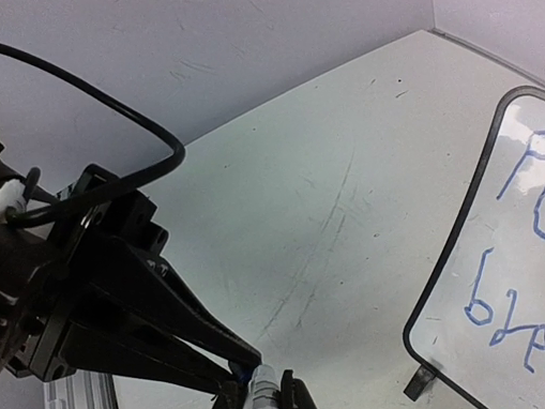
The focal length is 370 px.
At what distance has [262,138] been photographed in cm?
55.7

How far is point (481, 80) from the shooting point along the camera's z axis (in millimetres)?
495

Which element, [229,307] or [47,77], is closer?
[229,307]

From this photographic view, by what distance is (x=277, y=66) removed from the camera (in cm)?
61.9

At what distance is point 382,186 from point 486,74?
299 mm

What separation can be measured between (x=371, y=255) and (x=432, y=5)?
0.597 m

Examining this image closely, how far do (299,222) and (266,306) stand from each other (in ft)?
0.360

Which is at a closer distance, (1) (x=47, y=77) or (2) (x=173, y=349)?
(2) (x=173, y=349)

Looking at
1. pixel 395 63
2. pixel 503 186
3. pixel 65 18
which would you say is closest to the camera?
pixel 503 186

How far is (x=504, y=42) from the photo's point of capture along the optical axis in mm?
522

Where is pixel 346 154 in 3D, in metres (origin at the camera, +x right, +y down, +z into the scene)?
(0.097, -0.066, 0.477)

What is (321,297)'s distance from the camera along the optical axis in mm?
354

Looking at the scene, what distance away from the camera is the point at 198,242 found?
45.6cm

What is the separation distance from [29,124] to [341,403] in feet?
1.870

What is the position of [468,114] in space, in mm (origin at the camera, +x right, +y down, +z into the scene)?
(274, -127, 457)

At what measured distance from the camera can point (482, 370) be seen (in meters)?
0.213

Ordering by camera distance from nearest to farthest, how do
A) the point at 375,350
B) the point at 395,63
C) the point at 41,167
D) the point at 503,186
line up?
the point at 503,186, the point at 375,350, the point at 41,167, the point at 395,63

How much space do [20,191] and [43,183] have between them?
0.549m

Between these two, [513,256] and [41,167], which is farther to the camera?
[41,167]

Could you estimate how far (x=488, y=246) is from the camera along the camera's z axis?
0.205 metres

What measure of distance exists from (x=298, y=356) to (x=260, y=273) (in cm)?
10.6

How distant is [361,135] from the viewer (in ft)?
1.617

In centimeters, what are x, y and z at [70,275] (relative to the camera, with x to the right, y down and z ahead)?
(-8.2, 2.9, 13.3)
